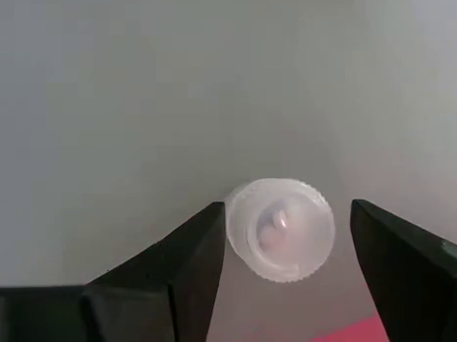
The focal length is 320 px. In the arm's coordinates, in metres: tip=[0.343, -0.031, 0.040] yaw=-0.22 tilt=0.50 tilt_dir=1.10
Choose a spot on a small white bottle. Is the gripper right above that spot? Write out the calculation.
Small white bottle: at (279, 229)
Spot straight below the gripper: (295, 217)
Offset right in the picture ~ -0.009 m
Offset up in the picture ~ -0.002 m
Picture right, in the arm's axes = (cos(yaw), sin(yaw)) = (cos(-0.22), sin(-0.22)) = (0.976, -0.218)
Picture up, in the arm's axes = (-sin(yaw), cos(yaw)) = (0.218, 0.976)
Move = offset right * picture right + offset up * picture up = -0.009 * (0.976, -0.218) + (-0.002) * (0.218, 0.976) = (-0.009, 0.000) m
Target = tip + move = (0.343, -0.031) + (-0.009, 0.000) = (0.334, -0.031) m
Length of the move = sqrt((-0.009)**2 + 0.000**2) = 0.009 m
Lined up (within 0.02 m)? 0.009 < 0.02, so yes
